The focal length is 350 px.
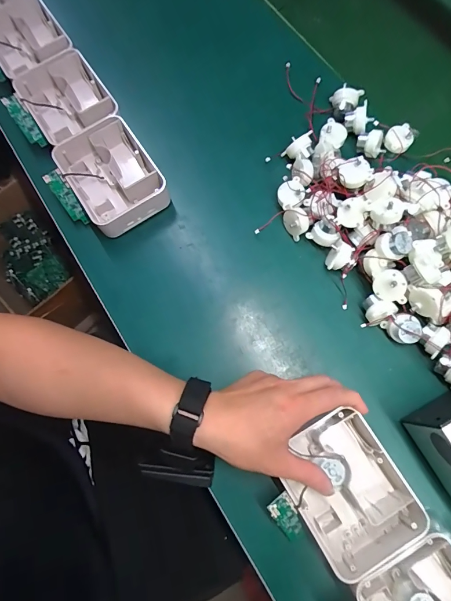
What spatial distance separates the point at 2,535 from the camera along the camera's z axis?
1.344 feet

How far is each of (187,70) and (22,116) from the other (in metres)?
0.640

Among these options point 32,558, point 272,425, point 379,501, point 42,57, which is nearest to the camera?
point 272,425

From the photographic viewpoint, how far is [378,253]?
0.387 meters

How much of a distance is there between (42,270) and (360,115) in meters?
0.906

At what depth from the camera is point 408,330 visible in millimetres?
373

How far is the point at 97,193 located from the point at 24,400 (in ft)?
0.891

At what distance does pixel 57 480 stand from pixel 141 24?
2.924 feet

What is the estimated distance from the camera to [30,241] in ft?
3.326

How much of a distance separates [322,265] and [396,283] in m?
0.089

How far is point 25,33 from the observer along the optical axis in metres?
0.499

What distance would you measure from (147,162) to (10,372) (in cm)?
29.3

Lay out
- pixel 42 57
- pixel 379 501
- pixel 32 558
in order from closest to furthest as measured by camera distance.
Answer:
pixel 379 501 → pixel 32 558 → pixel 42 57

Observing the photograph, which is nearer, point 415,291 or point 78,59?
point 415,291

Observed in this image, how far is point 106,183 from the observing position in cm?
45.7

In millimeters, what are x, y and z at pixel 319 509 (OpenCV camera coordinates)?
(94, 210, 354)

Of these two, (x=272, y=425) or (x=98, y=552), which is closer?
(x=272, y=425)

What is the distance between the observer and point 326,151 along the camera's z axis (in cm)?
42.9

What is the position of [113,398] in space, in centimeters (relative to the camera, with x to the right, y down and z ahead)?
(-10.3, 9.0, 32.3)

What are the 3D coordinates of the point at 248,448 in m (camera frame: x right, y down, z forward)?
(0.020, 0.129, 0.308)

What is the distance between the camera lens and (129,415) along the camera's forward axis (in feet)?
1.084

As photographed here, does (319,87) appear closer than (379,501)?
No

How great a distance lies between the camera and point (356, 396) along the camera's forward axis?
1.107ft
